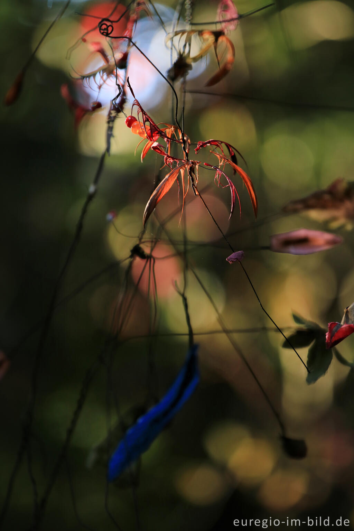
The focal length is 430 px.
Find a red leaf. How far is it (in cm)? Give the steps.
Location: (303, 241)
Edge pixels: (270, 243), (342, 240)
Size in pixels = √((342 - 270)² + (243 - 240)²) = 72 px
Physical size ≈ 4.6 cm
Depth = focal length · physical size / size in pixels = 430 · 4.6 / 72 = 27.5 cm
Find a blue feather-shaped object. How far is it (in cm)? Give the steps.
Location: (156, 418)
Edge pixels: (108, 479), (197, 345)
Size in pixels = √((197 - 108)² + (479 - 345)²) = 161 px
Physical size ≈ 8.8 cm
Depth = focal length · physical size / size in pixels = 430 · 8.8 / 161 = 23.5 cm
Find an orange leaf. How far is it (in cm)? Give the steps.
Location: (161, 191)
Edge pixels: (142, 225), (183, 161)
Size in pixels = √((183 - 142)² + (225 - 161)²) = 76 px
Physical size ≈ 3.9 cm
Depth = focal length · physical size / size in pixels = 430 · 3.9 / 76 = 22.1 cm
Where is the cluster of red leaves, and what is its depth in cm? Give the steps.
Location: (185, 163)
Edge pixels: (125, 122), (257, 201)
Size in pixels = √((257 - 125)² + (201 - 122)²) = 154 px
Physical size ≈ 8.5 cm
Depth = focal length · physical size / size in pixels = 430 · 8.5 / 154 = 23.7 cm
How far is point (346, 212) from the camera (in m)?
0.273
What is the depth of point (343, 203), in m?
0.271
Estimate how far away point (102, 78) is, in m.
0.292
